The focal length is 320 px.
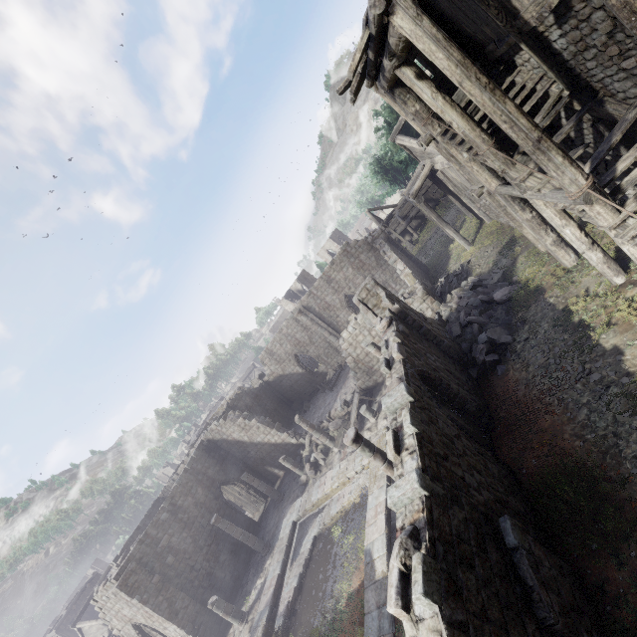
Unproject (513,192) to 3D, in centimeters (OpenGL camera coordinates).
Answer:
(570, 369, -934)

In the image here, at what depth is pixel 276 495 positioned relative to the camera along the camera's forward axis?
74.2ft

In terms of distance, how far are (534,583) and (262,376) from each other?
103 ft

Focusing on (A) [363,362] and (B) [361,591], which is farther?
(A) [363,362]

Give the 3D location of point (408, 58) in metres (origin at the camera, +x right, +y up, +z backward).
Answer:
(2.22, 6.42, -7.86)

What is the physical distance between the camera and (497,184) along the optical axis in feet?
34.5

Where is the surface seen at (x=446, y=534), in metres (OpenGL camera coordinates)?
(2.02, -3.42, -5.03)

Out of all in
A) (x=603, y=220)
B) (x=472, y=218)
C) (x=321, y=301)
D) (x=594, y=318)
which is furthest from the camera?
(x=321, y=301)

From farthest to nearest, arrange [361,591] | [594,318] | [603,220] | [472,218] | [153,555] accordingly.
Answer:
[472,218]
[153,555]
[361,591]
[594,318]
[603,220]

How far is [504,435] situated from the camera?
977 cm

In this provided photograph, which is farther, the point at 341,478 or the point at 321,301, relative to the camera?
the point at 321,301

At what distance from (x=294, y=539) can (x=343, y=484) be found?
4.82 metres

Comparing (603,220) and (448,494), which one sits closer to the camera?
(448,494)

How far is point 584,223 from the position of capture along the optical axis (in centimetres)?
1198

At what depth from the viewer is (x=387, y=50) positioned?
717cm

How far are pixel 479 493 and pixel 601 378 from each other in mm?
4650

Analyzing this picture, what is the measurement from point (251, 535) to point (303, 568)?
5283 millimetres

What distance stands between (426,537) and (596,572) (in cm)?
401

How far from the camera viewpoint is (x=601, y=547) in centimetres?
579

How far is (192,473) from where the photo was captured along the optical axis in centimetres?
2338

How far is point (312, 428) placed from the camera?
64.2 feet

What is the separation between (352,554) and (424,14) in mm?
16873

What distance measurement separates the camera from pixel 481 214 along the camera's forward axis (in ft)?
67.1
